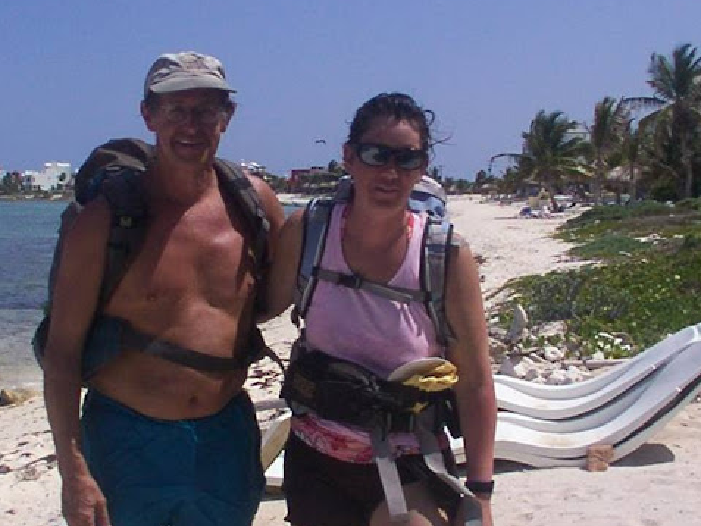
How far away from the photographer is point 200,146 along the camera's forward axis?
9.56ft

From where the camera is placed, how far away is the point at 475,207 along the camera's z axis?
68774 millimetres

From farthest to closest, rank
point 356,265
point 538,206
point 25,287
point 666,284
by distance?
point 538,206, point 25,287, point 666,284, point 356,265

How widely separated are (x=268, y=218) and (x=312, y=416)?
0.71m

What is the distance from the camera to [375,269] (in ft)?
8.96

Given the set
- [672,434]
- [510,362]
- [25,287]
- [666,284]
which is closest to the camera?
[672,434]

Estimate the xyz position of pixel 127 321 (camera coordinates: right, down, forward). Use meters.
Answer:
(-0.68, 0.18, 2.90)

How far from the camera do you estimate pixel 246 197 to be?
10.1ft

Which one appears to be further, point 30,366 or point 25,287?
point 25,287

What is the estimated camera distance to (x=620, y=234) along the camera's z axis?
2711cm

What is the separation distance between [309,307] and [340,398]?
0.93ft

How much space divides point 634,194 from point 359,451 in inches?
1879

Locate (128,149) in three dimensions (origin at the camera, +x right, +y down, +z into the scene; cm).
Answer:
(-74, -38, 315)

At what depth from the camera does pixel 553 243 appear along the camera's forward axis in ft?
93.5

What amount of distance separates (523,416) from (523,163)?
186 ft

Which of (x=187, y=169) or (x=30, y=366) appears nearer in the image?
(x=187, y=169)

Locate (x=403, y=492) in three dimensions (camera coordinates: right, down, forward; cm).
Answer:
(14, 63, 265)

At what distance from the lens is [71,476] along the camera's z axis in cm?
281

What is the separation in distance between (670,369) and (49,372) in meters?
4.71

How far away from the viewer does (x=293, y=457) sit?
2.83 metres

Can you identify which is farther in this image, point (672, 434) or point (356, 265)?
point (672, 434)

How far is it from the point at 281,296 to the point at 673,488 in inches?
134

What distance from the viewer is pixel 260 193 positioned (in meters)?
3.18
